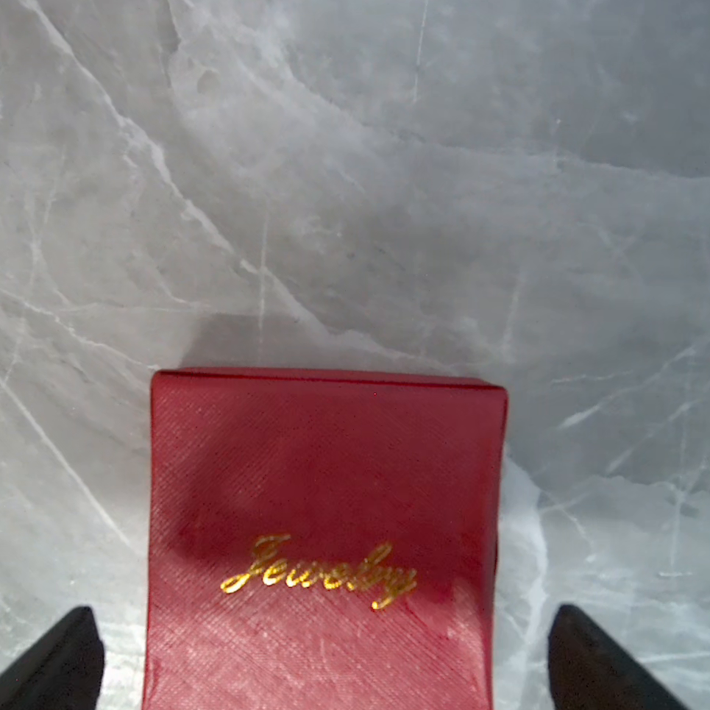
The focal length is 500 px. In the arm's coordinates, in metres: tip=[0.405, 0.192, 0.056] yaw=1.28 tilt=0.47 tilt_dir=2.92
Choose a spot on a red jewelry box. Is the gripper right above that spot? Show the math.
Red jewelry box: pixel (326, 480)
Where the gripper would land: (329, 582)
Error right in the picture ≈ 0.000 m
Error up in the picture ≈ 0.022 m
Picture right, in the arm's axes = (cos(yaw), sin(yaw)) = (cos(1.28), sin(1.28)) = (0.287, 0.958)
Picture up, in the arm's axes = (-sin(yaw), cos(yaw)) = (-0.958, 0.287)
Move = error right × picture right + error up × picture up = 0.000 × (0.287, 0.958) + 0.022 × (-0.958, 0.287) = (-0.021, 0.006) m
Goal = tip + move = (0.405, 0.192) + (-0.021, 0.006) = (0.384, 0.198) m
Length of the move = √((-0.021)² + 0.006²) = 0.022 m
Lined up (within 0.02 m)? 0.022 ≥ 0.02, so no
